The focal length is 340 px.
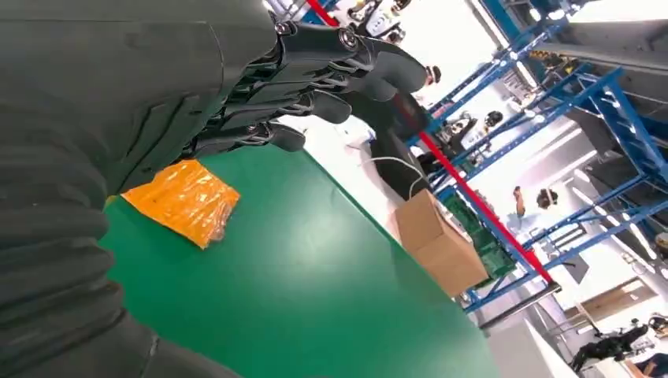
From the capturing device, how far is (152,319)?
269 millimetres

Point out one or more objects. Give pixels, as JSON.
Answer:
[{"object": "sheet", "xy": [181, 201]}]
